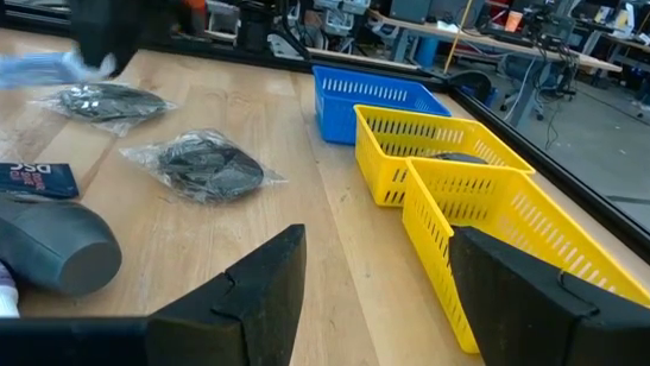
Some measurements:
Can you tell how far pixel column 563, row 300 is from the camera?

6.2 cm

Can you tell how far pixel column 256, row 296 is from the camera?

6.6 cm

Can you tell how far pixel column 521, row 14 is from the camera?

272.8 cm

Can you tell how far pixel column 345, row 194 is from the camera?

38.7 cm

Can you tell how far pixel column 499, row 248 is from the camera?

8.6 cm

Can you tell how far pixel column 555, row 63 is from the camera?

261.8 cm

